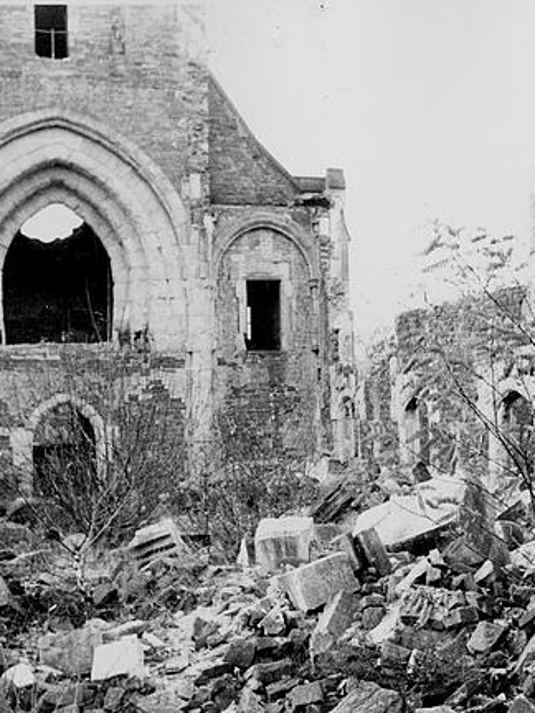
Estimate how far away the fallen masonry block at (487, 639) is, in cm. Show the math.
Edges: (498, 621), (473, 653)
Physical size ≈ 24.6 cm
Size in the image = √((498 - 473)² + (653 - 621)²) = 41 px
Focal length ≈ 1070 px
Distance from the camera = focal length · physical size / size in the image = 1070 · 24.6 / 41 = 642.0 cm
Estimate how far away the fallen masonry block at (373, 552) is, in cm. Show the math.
Edges: (361, 531), (385, 575)
Physical size ≈ 38.2 cm
Size in the image = √((385 - 361)² + (575 - 531)²) = 50 px
Distance from the camera = focal length · physical size / size in the image = 1070 · 38.2 / 50 = 817.5 cm
